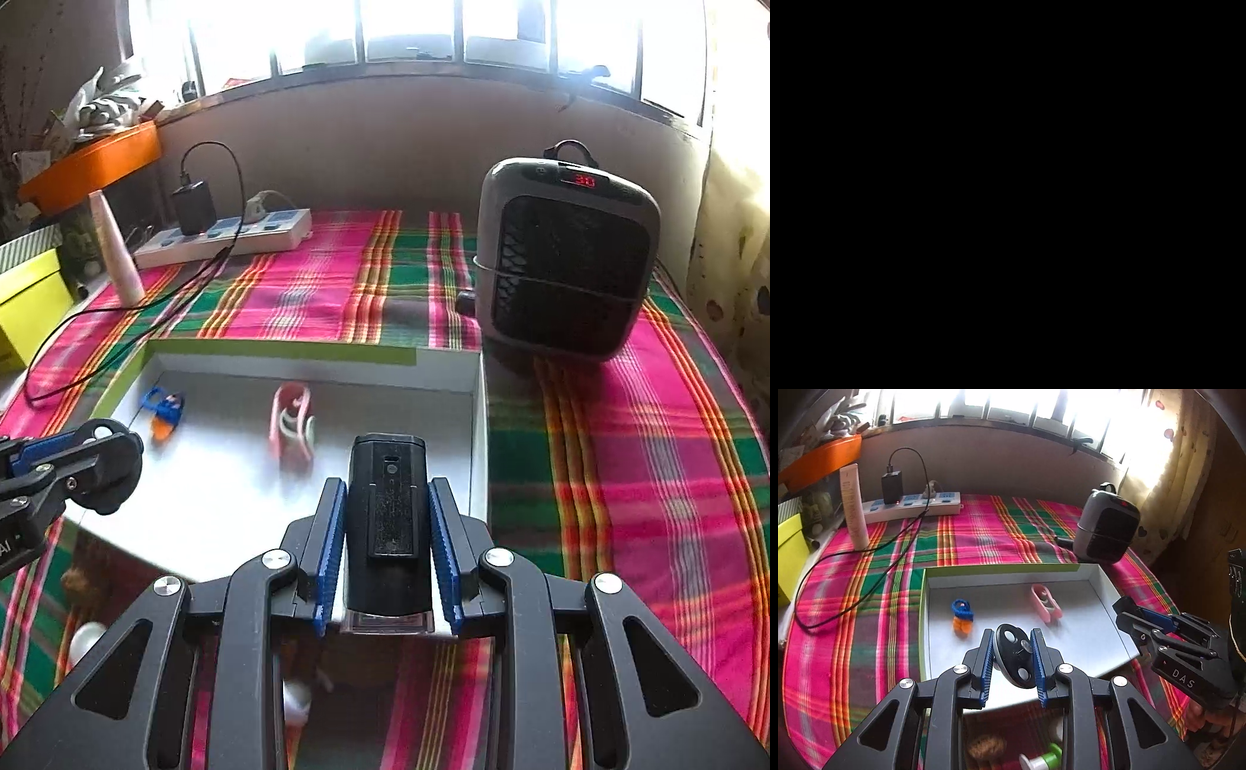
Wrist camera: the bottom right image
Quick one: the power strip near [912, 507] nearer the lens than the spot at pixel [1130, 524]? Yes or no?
no

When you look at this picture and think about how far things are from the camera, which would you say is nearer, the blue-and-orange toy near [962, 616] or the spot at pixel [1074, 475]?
blue-and-orange toy near [962, 616]

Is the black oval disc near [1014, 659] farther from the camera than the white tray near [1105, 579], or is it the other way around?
white tray

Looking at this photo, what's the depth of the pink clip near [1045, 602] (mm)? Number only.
210

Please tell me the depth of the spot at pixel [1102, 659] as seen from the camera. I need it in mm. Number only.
186

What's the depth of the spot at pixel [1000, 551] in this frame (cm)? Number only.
28.0

